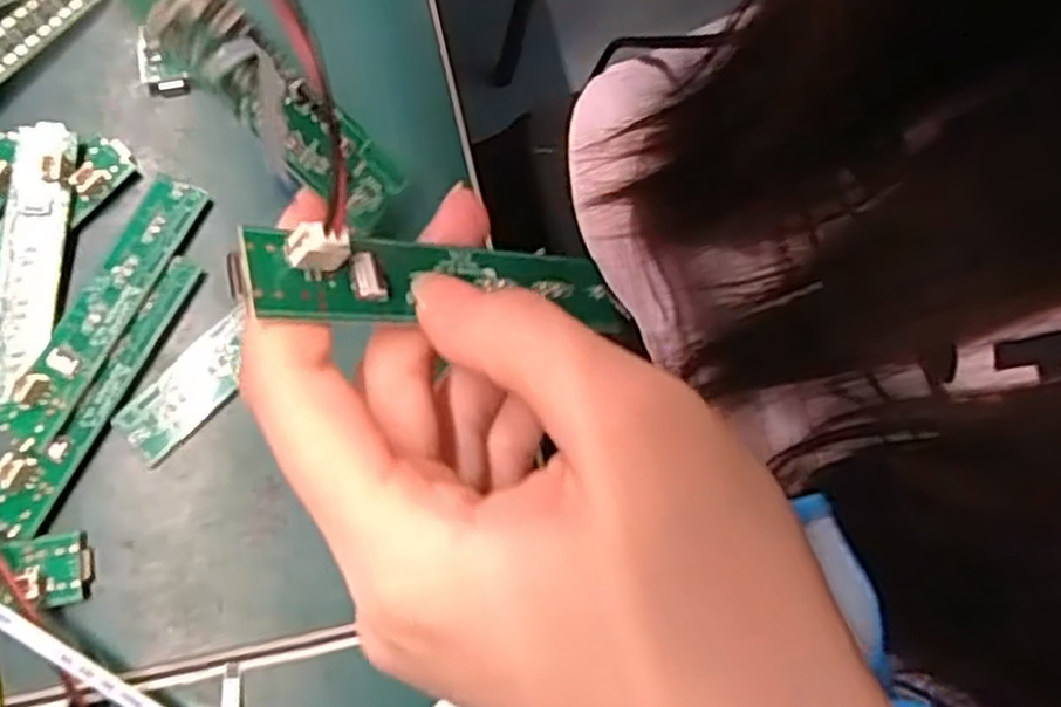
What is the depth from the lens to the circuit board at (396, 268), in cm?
17.3
